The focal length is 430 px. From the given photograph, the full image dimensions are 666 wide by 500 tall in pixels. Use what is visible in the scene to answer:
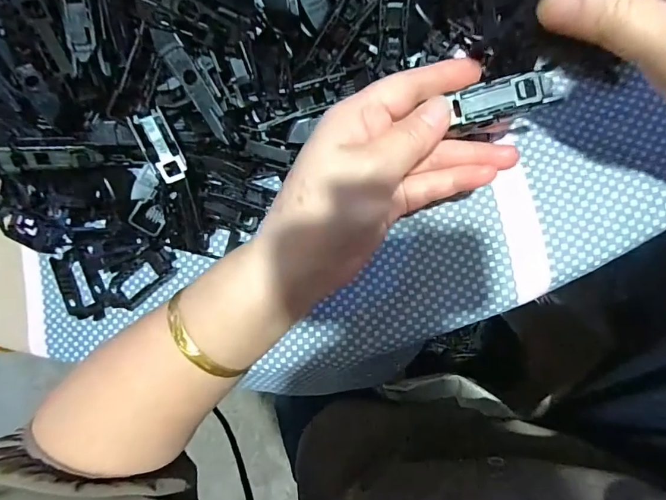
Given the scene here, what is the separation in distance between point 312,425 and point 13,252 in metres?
0.339

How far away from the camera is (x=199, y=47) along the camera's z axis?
233 millimetres

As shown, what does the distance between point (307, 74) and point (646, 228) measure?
0.203 metres

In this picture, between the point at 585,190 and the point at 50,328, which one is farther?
the point at 50,328

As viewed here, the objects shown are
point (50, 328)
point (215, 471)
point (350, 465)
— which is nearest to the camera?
point (50, 328)

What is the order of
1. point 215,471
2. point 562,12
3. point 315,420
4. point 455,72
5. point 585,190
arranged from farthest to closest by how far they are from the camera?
point 215,471 > point 315,420 > point 585,190 > point 455,72 > point 562,12

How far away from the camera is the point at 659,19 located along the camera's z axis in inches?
5.74

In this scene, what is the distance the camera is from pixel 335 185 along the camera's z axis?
0.171m

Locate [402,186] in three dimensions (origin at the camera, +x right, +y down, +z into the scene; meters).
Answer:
(0.036, -0.032, 0.214)

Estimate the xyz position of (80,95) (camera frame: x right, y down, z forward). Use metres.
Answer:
(-0.146, -0.090, 0.263)

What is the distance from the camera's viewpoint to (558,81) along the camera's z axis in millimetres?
236

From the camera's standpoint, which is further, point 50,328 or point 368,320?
point 50,328

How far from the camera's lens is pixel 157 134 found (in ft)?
0.837

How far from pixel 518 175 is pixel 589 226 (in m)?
0.047

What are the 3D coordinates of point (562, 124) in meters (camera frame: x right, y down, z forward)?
(0.130, -0.071, 0.234)

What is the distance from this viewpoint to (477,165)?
204 millimetres

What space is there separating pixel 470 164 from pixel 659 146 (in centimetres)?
11.1

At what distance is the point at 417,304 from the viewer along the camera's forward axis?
24.0 centimetres

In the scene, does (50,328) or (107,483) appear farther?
(50,328)

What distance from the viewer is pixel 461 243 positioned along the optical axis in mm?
242

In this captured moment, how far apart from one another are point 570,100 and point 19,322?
15.32 inches

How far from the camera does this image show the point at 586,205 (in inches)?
8.87

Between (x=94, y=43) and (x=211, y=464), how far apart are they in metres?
1.057
